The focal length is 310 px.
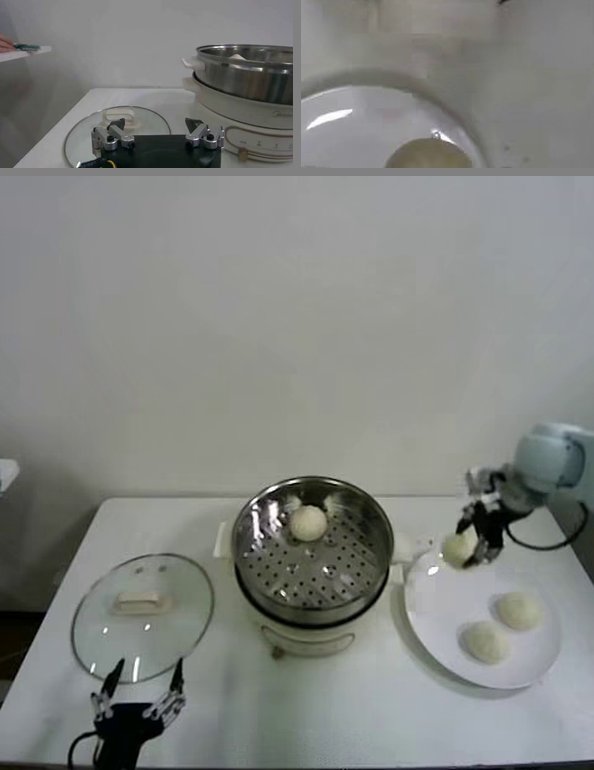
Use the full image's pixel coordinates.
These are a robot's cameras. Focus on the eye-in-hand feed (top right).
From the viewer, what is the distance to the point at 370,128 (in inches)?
14.28

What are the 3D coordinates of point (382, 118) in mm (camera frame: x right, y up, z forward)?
(-78, -42, 365)

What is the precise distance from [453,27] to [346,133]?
0.209 m

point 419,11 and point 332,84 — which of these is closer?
point 419,11

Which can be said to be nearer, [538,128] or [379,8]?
[379,8]

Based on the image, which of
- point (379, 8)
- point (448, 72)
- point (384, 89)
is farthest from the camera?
point (448, 72)

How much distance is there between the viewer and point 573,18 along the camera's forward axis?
0.482m

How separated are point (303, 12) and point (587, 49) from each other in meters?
0.396

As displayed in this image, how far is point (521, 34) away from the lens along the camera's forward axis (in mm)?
455

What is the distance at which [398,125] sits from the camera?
0.370 meters

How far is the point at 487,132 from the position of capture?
1.360 feet

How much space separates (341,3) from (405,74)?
0.120m

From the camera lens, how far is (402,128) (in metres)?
0.371

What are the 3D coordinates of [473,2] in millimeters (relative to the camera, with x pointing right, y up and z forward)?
(16, 54, 219)

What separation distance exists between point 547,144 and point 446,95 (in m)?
0.155

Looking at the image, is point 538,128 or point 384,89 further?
point 538,128

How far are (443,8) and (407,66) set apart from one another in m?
0.194

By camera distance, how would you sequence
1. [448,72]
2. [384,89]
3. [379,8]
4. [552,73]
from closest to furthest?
[379,8]
[384,89]
[448,72]
[552,73]

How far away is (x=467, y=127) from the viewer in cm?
40.8

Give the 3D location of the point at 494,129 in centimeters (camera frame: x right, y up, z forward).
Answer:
(6.2, -6.1, 41.8)

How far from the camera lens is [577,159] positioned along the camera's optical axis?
0.444 metres

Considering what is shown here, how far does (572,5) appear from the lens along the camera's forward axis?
0.486m

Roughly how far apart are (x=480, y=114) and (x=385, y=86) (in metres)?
0.131
